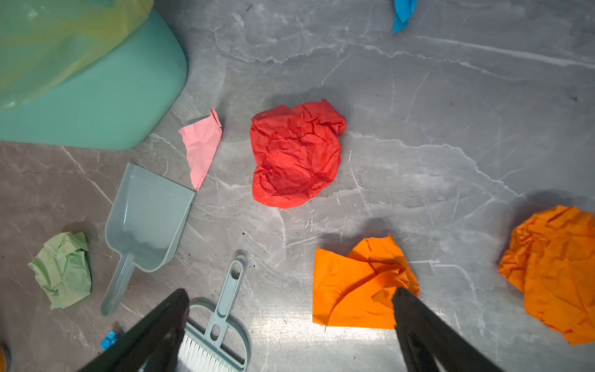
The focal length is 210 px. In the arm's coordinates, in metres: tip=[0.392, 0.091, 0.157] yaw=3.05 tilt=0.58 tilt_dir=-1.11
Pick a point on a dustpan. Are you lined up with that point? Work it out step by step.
Dustpan: pixel (151, 203)
Spot straight below the gripper: (330, 230)
Error right in the image ≈ -0.262 m
Error up in the image ≈ 0.021 m
Image right, in the arm's axes = (cos(yaw), sin(yaw)) = (cos(3.05), sin(3.05)) = (-0.996, 0.091)
Image up, in the arm's axes = (-sin(yaw), cos(yaw)) = (-0.091, -0.996)
Move = error right × image right + error up × image up = -0.262 × (-0.996, 0.091) + 0.021 × (-0.091, -0.996) = (0.259, -0.045) m
Target = tip + move = (0.392, 0.091) + (0.259, -0.045) = (0.651, 0.046) m
Distance to move = √(0.259² + (-0.045)²) = 0.263 m
Lined up (within 0.02 m)? 0.263 ≥ 0.02, so no
